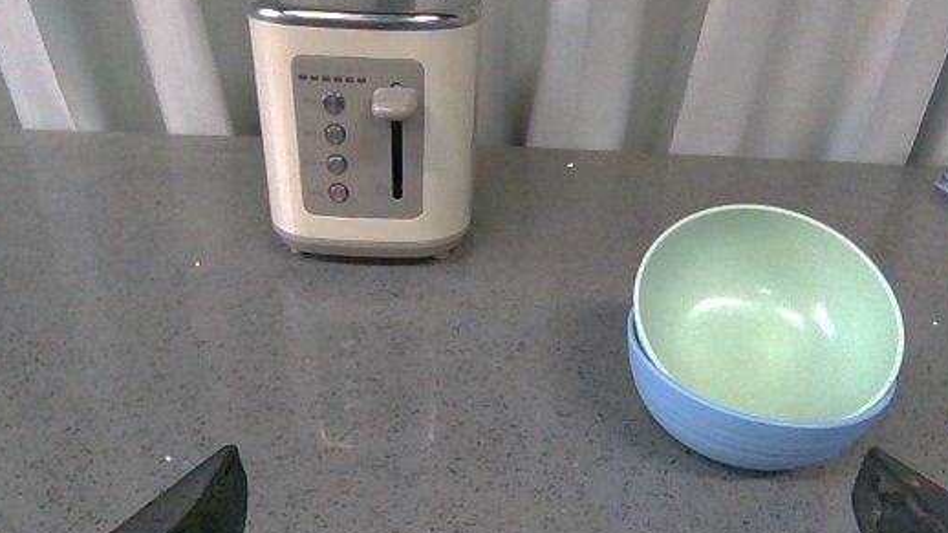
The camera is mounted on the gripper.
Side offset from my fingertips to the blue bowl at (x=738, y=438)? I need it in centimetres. 11.3 centimetres right
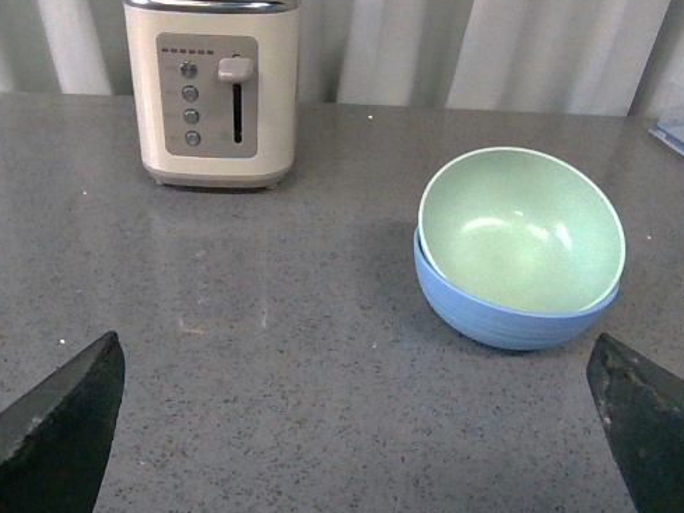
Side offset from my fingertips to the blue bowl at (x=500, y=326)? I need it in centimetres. 11.3 centimetres right
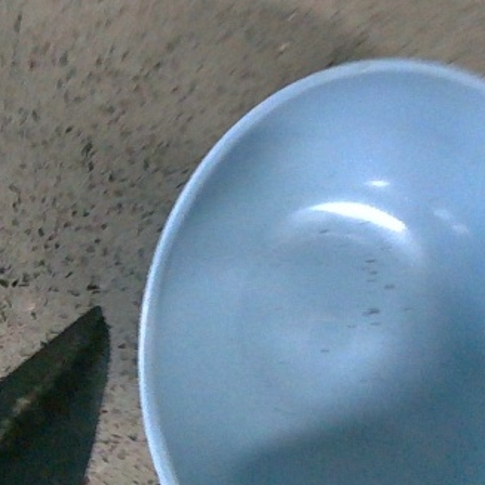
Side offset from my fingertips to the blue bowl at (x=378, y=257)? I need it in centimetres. 2.3 centimetres right
